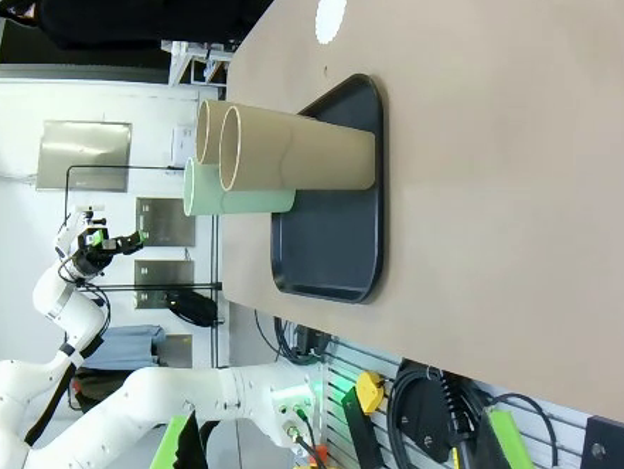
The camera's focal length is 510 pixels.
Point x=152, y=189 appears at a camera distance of 4.31 m.
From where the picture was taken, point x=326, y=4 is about 0.69 m away.
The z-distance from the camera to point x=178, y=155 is 4.42 m.
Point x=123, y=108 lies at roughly 4.28 m from the camera.
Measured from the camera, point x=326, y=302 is 0.66 m away.
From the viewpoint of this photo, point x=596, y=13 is 0.29 m away.
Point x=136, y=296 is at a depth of 4.21 m.
